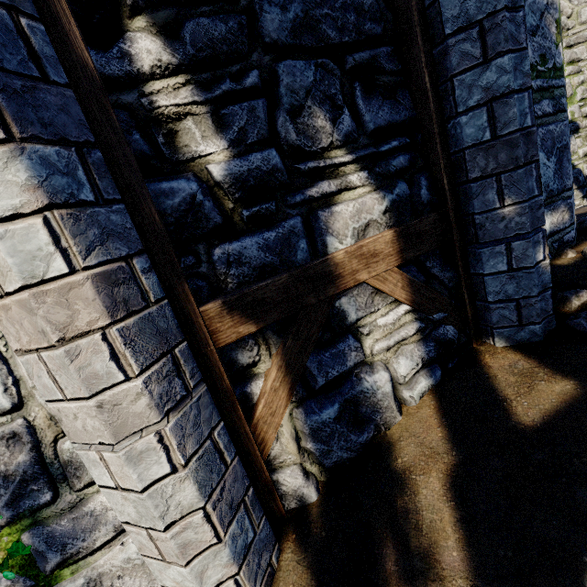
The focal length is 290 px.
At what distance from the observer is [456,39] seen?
1981mm

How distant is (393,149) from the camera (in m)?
2.29

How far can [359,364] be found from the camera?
2350mm

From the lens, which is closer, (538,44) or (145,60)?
(145,60)

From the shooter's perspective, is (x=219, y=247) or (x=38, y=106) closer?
(x=38, y=106)

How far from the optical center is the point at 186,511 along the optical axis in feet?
4.73

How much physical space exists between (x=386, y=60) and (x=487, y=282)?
1.90 m

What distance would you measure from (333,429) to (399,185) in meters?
1.92

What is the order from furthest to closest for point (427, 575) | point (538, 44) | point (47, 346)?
point (538, 44), point (427, 575), point (47, 346)

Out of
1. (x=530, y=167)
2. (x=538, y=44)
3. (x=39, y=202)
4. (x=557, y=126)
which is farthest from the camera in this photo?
(x=557, y=126)

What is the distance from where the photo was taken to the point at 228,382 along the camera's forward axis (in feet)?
5.96

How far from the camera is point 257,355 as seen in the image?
203 centimetres

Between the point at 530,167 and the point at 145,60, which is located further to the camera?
the point at 530,167

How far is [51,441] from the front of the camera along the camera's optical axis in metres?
1.69

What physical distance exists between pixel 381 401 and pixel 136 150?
2369 mm

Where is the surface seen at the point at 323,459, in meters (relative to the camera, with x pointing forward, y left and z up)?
(2.16, -0.22, -1.23)

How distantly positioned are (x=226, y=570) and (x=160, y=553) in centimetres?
36

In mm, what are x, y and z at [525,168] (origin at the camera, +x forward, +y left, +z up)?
(2119, -1672, 904)

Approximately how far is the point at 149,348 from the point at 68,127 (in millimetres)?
983

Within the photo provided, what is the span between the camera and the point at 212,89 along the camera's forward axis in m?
1.83

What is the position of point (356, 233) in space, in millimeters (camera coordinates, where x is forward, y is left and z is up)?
(2195, -470, 449)

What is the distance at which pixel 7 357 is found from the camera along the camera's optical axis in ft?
5.14

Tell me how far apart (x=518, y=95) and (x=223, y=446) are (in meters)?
2.97
